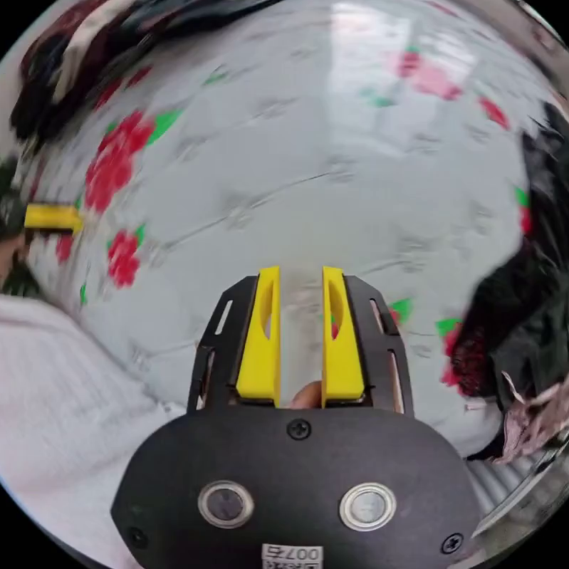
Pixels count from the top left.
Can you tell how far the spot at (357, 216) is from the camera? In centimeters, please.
18.1
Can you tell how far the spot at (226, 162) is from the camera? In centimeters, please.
19.3
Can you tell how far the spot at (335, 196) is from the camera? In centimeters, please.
18.1
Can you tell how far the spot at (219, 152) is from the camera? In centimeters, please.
19.4
